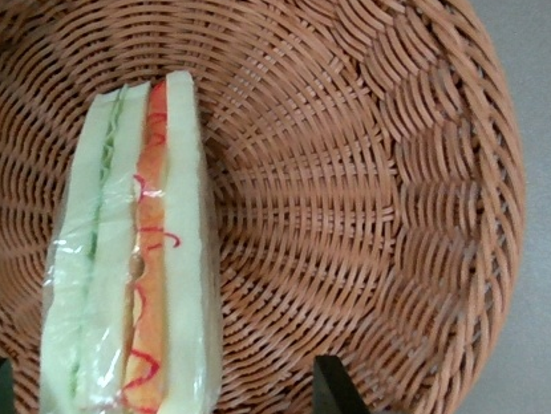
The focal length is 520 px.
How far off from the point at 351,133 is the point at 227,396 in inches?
5.68

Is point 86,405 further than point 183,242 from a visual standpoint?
No

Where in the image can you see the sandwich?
(136, 280)

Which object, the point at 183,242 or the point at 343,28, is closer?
the point at 183,242

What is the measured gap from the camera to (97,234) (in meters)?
0.169

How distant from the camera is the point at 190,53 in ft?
0.767

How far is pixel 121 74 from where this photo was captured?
0.777 feet

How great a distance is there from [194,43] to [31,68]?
8.1cm

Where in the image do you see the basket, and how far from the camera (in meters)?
(387, 108), 0.228 meters

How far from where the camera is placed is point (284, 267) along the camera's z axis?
0.812ft

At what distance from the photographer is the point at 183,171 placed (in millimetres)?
181

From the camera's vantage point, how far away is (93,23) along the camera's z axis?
0.231 meters

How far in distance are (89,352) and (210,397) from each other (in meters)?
0.038

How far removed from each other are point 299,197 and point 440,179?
0.204 ft

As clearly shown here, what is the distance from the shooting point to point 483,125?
18.8 cm

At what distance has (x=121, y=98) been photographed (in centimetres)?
20.9

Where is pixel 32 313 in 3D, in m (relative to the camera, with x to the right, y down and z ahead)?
(-0.126, 0.056, 0.259)

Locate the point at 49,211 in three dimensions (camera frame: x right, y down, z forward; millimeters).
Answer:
(-112, 2, 246)

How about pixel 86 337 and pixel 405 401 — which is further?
pixel 405 401
